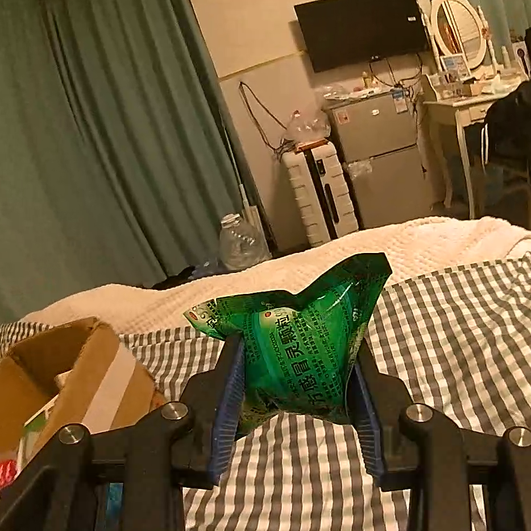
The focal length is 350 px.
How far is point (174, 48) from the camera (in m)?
1.777
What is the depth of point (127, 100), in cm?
188.0
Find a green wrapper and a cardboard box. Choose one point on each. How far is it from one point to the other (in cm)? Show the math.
Green wrapper: pixel (301, 341), depth ≈ 10.7 cm
Cardboard box: pixel (108, 390), depth ≈ 28.5 cm
Gap across the image ≈ 21.0 cm
Depth gap = 28.5 - 10.7 = 17.8 cm
Distance = √(gap across the image² + depth gap²) = √(21.0² + 17.8²) = 27.5 cm
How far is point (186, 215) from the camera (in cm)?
222.8
